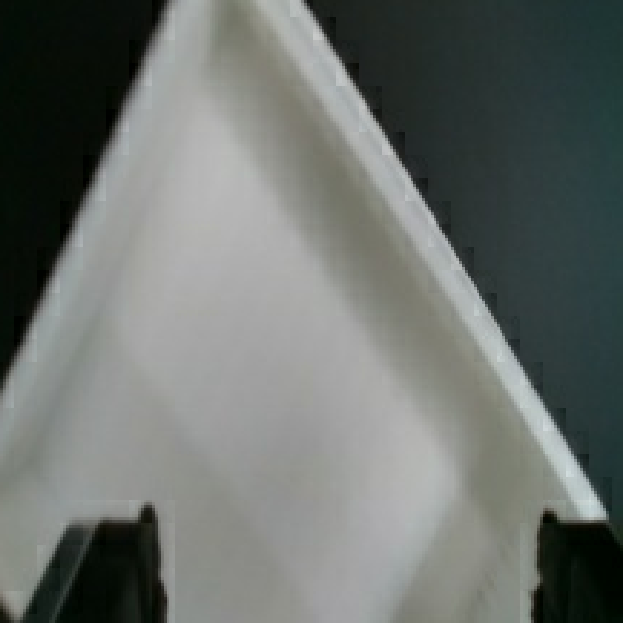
### I'd like to know the distance between pixel x=541, y=196 and pixel x=1, y=188.
Options: 78 centimetres | 21 centimetres | 40 centimetres
21 centimetres

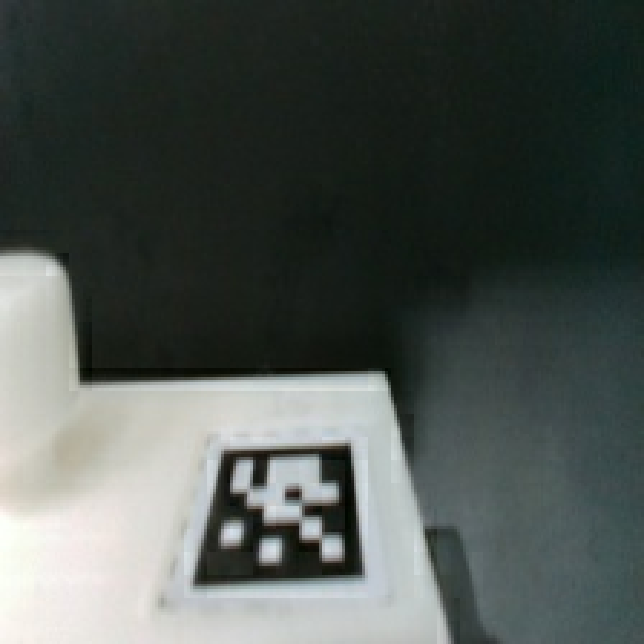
### I'd like to know the distance between pixel x=438, y=271 and pixel x=136, y=196.
Options: 6 centimetres | 9 centimetres
6 centimetres

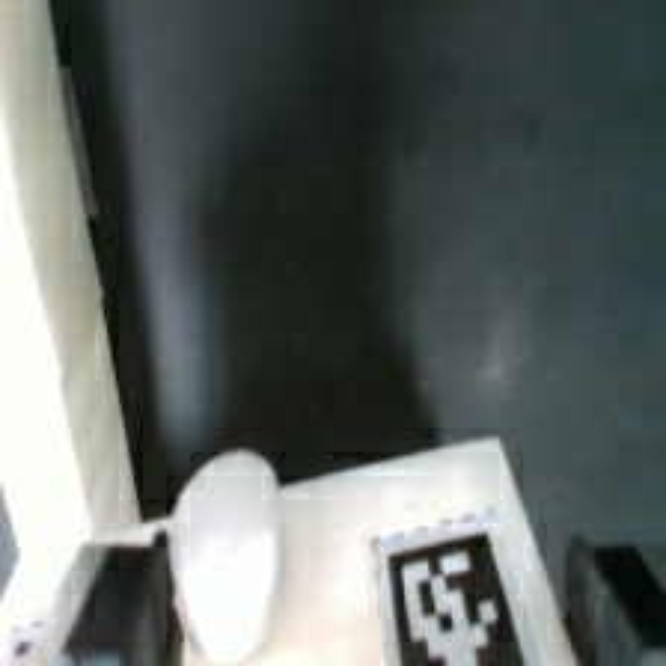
### I'd like to know the distance between pixel x=57, y=313 and pixel x=367, y=280.
Options: 9 centimetres | 2 centimetres | 17 centimetres | 5 centimetres
9 centimetres

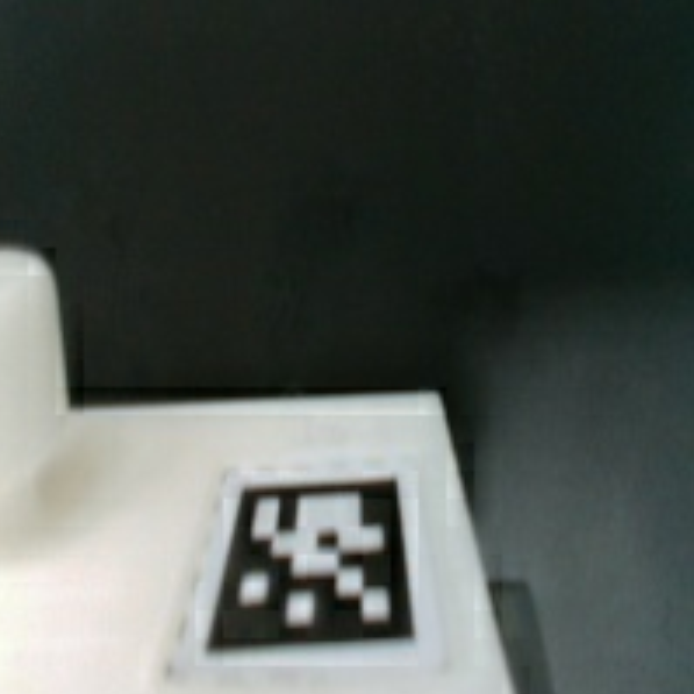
### I'd like to know the distance between pixel x=639, y=528 and pixel x=95, y=371.
Options: 5 centimetres | 1 centimetre | 9 centimetres | 2 centimetres
9 centimetres

